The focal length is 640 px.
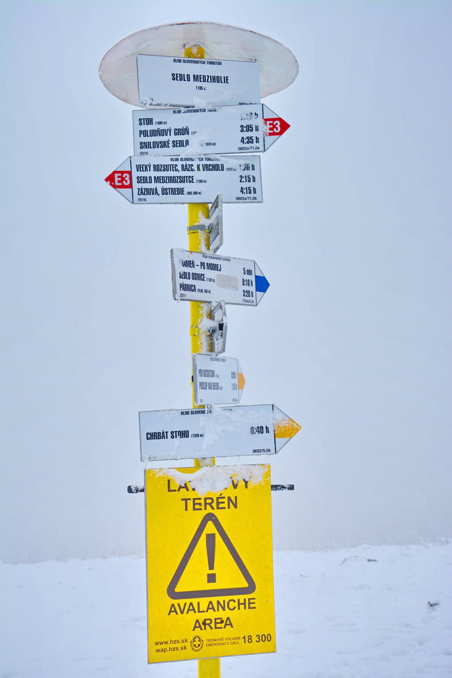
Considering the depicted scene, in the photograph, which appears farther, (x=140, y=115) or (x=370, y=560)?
(x=370, y=560)

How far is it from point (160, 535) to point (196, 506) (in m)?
0.18

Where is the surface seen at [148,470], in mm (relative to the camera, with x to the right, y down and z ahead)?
(-307, 522, 2541)

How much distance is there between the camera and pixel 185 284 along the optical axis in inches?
101

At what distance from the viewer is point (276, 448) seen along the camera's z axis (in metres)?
2.66

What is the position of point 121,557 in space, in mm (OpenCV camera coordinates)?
(-829, 1729, 5055)

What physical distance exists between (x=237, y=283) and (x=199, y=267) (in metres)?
0.23

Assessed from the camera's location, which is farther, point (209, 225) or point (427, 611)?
point (427, 611)

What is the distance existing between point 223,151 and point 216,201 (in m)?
0.27

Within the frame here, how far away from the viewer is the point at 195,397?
2.56 meters

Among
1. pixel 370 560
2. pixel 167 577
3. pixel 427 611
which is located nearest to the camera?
pixel 167 577

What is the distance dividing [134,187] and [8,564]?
139 inches

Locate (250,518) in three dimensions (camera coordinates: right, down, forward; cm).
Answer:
(10, 74, 263)

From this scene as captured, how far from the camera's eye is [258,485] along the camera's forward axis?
2643 mm

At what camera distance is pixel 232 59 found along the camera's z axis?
2.97 meters

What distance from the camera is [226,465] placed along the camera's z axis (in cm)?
259

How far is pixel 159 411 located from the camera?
2.54 metres

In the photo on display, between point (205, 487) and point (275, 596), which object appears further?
point (275, 596)

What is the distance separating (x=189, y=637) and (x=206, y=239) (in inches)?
64.1

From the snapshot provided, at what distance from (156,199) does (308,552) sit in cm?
357

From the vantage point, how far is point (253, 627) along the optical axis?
259cm

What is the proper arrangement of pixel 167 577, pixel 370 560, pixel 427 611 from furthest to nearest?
pixel 370 560, pixel 427 611, pixel 167 577

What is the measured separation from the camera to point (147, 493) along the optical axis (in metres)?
2.54
